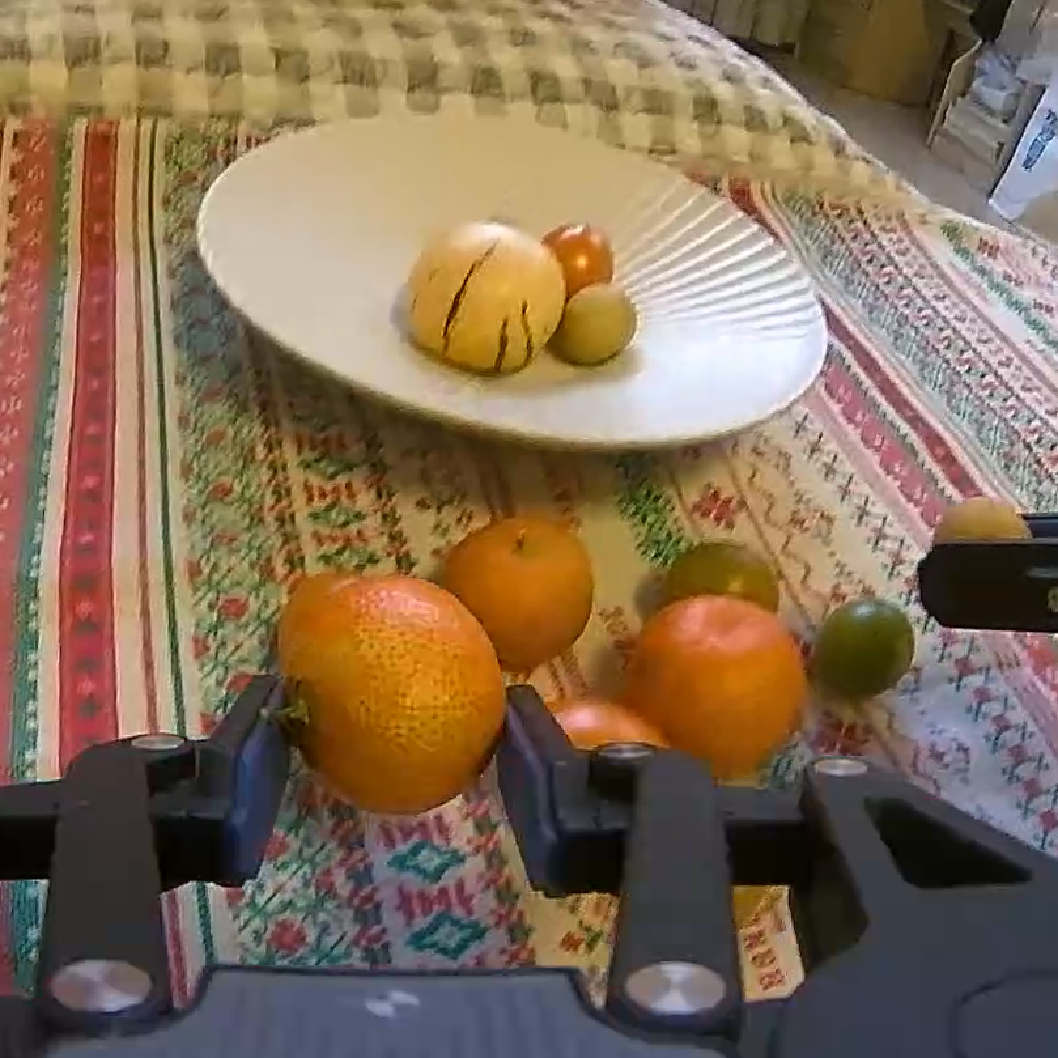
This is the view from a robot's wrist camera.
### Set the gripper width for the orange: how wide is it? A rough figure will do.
~3 cm

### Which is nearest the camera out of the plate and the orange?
the orange

